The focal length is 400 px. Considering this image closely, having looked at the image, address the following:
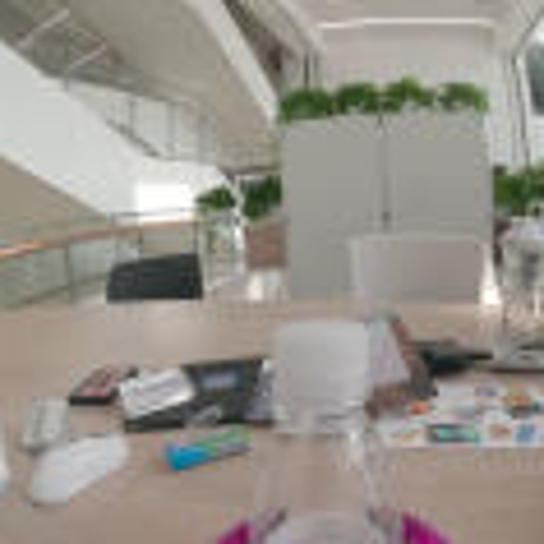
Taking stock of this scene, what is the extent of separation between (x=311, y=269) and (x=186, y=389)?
2581mm

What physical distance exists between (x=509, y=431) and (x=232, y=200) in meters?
3.044

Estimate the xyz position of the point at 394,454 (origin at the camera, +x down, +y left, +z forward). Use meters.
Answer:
(0.165, -0.110, 0.329)

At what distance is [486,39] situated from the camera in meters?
5.819

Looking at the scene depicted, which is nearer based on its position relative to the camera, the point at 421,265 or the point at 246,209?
the point at 421,265

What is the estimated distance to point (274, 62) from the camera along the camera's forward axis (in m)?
7.477

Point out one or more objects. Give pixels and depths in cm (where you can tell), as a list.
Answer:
- clear plastic water bottle (325, 490)
- dark notebook (228, 398): 47.1 cm
- white mouse (80, 463): 31.7 cm

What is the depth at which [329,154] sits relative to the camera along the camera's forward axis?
2861 mm

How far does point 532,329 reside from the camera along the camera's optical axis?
0.520 m

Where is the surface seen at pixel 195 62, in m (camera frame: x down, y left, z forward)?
(-3.069, 1.173, 5.140)

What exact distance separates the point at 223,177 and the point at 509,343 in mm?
5735

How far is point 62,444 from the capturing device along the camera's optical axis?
0.329 metres

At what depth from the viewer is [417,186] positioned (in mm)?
2685

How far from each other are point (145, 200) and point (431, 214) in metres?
2.920

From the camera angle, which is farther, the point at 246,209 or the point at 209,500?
the point at 246,209

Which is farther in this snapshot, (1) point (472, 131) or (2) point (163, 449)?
(1) point (472, 131)

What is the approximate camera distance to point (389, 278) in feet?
3.357

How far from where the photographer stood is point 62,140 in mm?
3012
